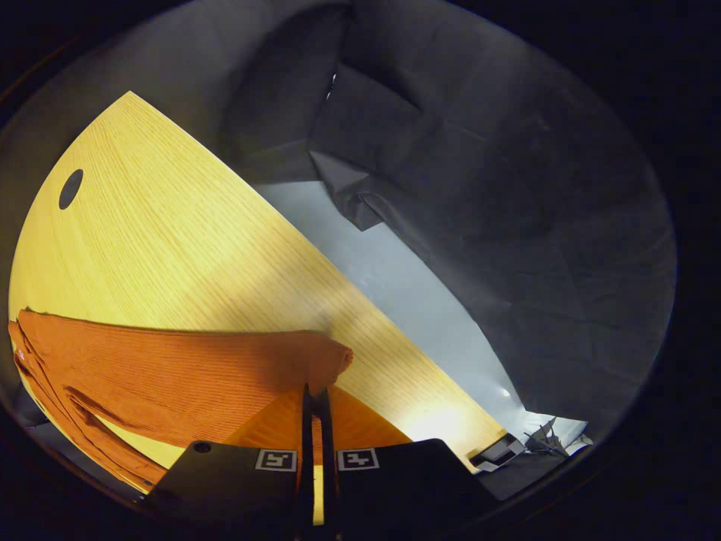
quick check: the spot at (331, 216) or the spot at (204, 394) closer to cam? spot at (204, 394)
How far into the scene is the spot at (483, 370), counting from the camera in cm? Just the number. 114.5
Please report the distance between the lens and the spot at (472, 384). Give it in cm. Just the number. 114.9
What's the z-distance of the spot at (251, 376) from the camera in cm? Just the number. 10.6
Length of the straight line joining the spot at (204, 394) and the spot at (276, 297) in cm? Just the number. 8.5
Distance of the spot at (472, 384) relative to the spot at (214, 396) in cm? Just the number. 144.4
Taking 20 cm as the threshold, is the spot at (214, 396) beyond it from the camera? no
